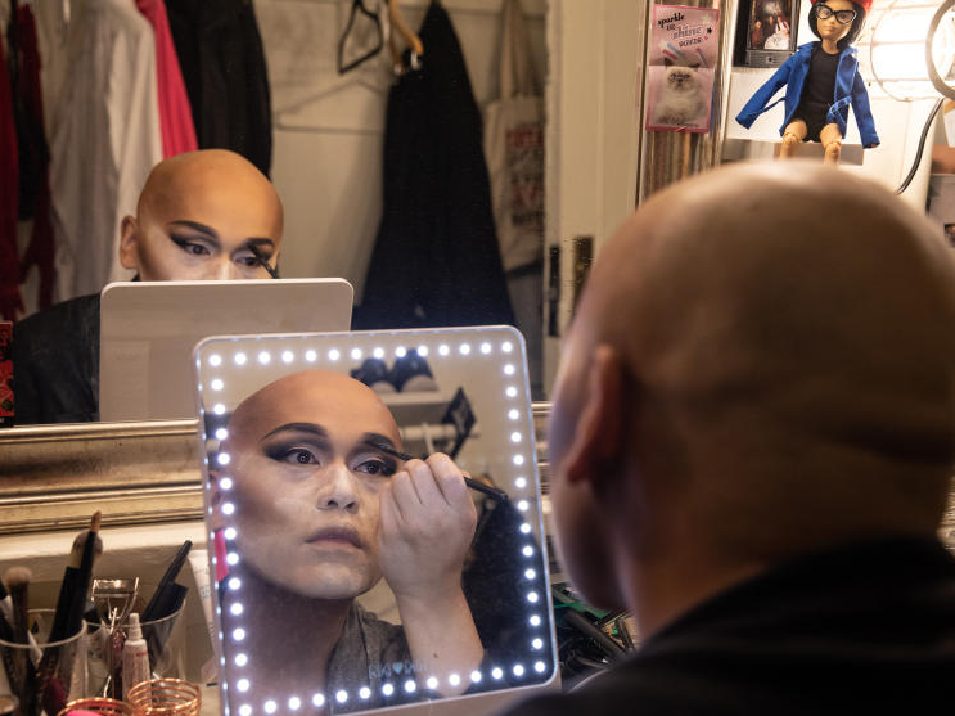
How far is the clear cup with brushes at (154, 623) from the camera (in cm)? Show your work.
Edges: (191, 542), (89, 692)
Actual span parallel to the image plane ~ 17.0 cm
Span in the image = sqrt((191 - 89)**2 + (692 - 542)**2) = 181 px
Focal length ~ 990 px
Distance from the camera = focal length * actual span / span in the image = 990 * 17.0 / 181 = 93.0 cm
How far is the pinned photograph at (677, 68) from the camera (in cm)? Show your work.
Edges: (684, 5), (677, 131)
Actual span parallel to the image plane ~ 17.1 cm
Span in the image = sqrt((684 - 677)**2 + (131 - 5)**2) = 126 px
Distance from the camera = focal length * actual span / span in the image = 990 * 17.1 / 126 = 134.4 cm
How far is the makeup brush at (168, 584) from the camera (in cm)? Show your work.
Edges: (191, 541), (146, 622)
Actual span parallel to the image plane ~ 8.9 cm
Span in the image = sqrt((191 - 146)**2 + (622 - 541)**2) = 93 px
Distance from the camera = focal length * actual span / span in the image = 990 * 8.9 / 93 = 94.7 cm
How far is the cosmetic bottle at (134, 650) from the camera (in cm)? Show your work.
Edges: (135, 612), (135, 686)
Actual span parallel to the image plane ~ 6.7 cm
Span in the image = 686 - 612 = 74 px
Distance from the camera = focal length * actual span / span in the image = 990 * 6.7 / 74 = 89.6 cm
